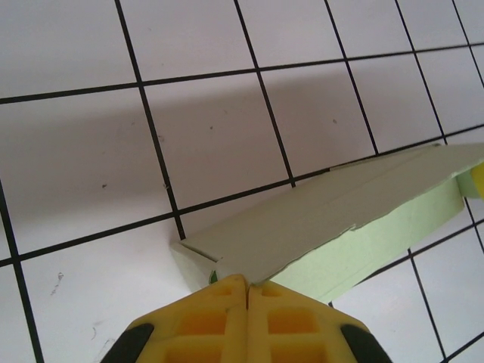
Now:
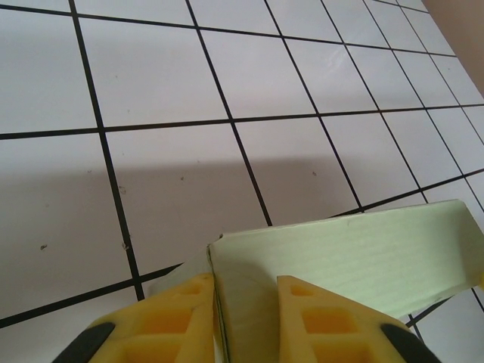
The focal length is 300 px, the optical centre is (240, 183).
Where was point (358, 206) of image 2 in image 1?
[374, 153]
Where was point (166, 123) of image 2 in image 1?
[197, 75]
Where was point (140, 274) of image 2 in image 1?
[178, 208]
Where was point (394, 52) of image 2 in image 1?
out of view
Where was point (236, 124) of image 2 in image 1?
[262, 73]
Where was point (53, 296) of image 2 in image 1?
[115, 223]
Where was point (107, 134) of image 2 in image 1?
[145, 88]
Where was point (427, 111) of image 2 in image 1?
[471, 48]
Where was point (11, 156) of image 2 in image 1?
[70, 110]
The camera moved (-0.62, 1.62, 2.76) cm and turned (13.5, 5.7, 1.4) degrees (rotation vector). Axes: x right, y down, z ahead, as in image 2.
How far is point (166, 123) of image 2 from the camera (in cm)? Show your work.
Match in image 1: (197, 75)
Lens distortion: small
With the camera's turn undone = (197, 75) rotated by (-13.5, -5.7, -1.4) degrees = (167, 150)
Shift in y = 150 - 123 = 27 px
Pixels from centre = 150 - 183 = -33 px
Depth = (focal length * move down - pixels from centre * move ahead) / shift = (300 * 1.62 - (-33) * 2.76) / 27 = (486 - (-91.08)) / 27 = 577.08 / 27 = 21.4 cm
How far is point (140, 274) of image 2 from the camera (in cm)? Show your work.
Match in image 1: (178, 208)
Lens distortion: small
With the camera's turn undone = (178, 208) rotated by (-13.5, -5.7, -1.4) degrees = (144, 286)
Shift in y = 286 - 274 = 12 px
Pixels from centre = 286 - 183 = 103 px
Depth = (focal length * move down - pixels from centre * move ahead) / shift = (300 * 1.62 - 103 * 2.76) / 12 = (486 - 284.28) / 12 = 201.72 / 12 = 16.8 cm
